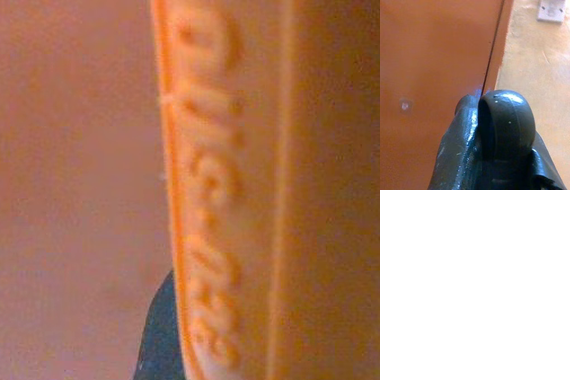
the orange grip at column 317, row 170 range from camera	54 mm
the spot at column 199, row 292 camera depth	70 mm
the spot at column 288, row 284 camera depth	60 mm
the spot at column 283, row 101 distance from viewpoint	53 mm
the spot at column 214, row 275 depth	67 mm
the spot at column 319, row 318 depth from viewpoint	60 mm
